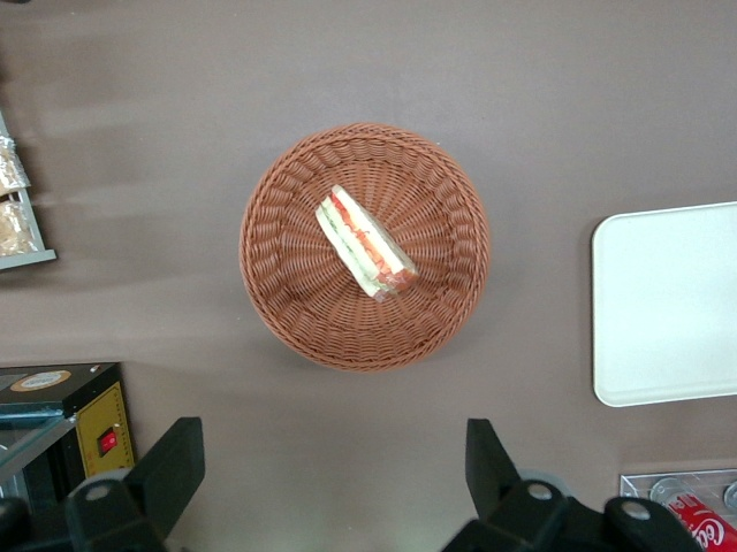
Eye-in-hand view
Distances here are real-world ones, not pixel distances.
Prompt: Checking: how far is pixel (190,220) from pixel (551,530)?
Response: 22.2 in.

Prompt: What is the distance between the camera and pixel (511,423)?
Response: 24.7 in.

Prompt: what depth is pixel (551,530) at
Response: 3.6 in.

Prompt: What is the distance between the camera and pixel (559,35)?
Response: 20.7 in.

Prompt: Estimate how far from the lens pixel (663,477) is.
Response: 25.3 in.

